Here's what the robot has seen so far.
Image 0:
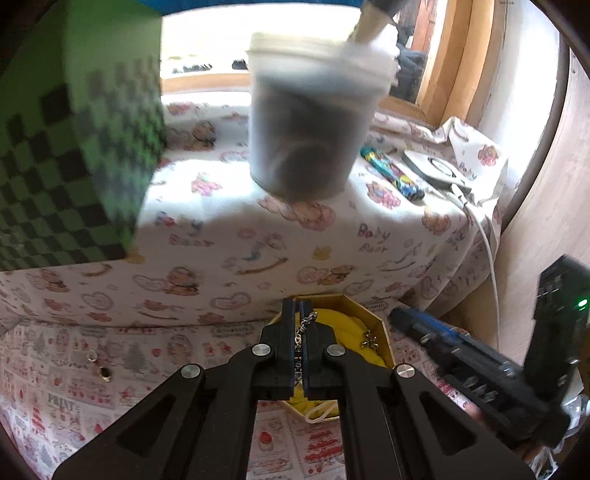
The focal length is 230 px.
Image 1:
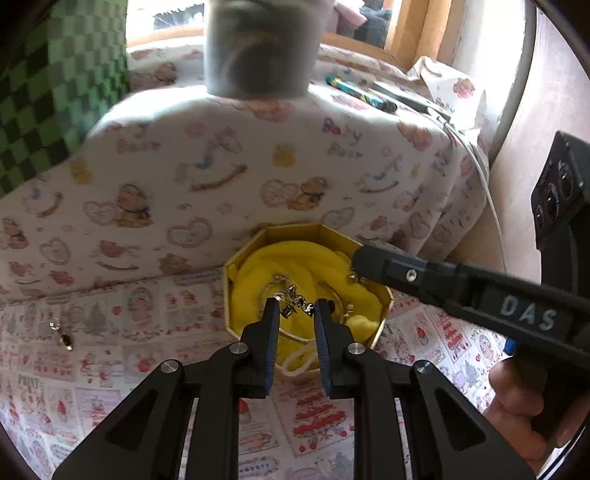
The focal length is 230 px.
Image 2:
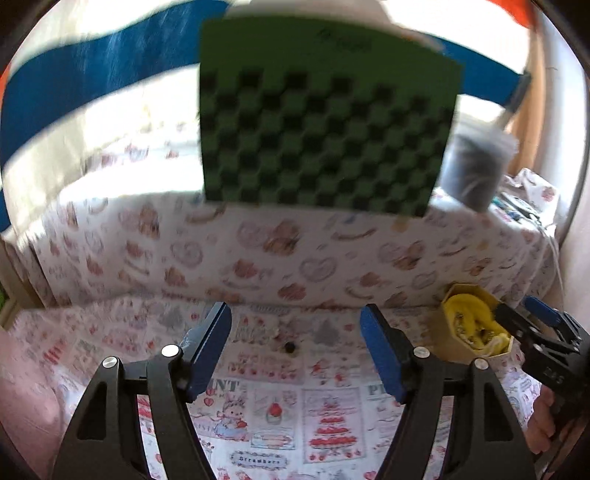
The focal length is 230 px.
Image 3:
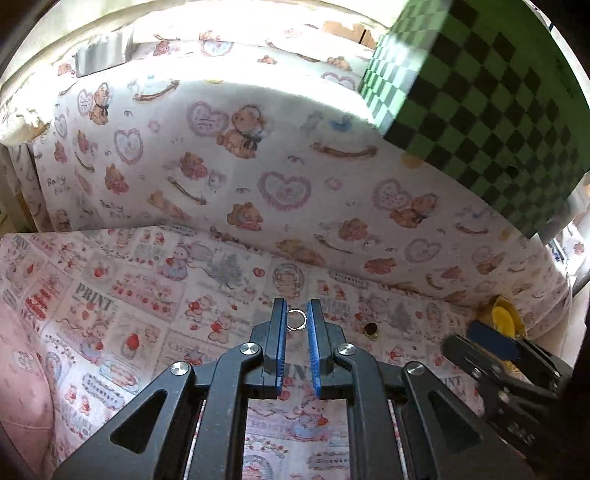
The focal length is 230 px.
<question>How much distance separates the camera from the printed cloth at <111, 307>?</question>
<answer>It's roughly 13.4 cm from the lens.</answer>
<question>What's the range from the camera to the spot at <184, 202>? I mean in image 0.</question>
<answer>12.5 cm, roughly.</answer>
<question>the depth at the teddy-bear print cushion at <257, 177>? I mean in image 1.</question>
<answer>14.4 cm.</answer>
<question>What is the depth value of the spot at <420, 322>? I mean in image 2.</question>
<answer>That's 24.2 cm.</answer>
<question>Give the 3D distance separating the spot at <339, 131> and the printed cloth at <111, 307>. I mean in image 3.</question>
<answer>Looks like 20.8 cm.</answer>
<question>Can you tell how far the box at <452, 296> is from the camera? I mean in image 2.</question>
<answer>Depth: 24.2 cm.</answer>
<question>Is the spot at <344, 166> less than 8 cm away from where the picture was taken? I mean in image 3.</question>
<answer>no</answer>
